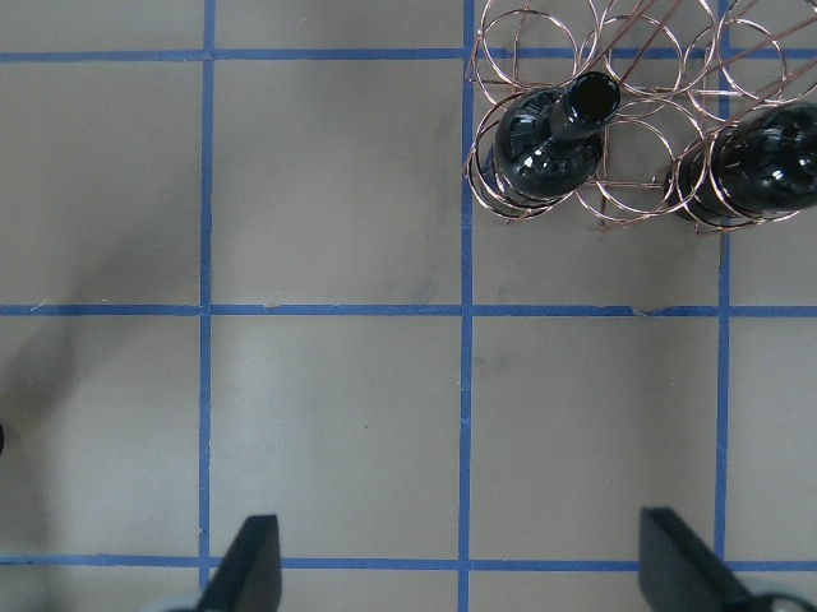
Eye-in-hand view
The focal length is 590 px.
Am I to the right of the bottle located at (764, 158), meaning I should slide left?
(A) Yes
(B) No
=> (B) No
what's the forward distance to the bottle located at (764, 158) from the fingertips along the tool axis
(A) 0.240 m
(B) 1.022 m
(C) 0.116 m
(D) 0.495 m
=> (A) 0.240 m
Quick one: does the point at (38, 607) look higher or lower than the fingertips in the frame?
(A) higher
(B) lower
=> (B) lower
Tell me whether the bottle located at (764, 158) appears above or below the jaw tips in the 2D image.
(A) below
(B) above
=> (B) above
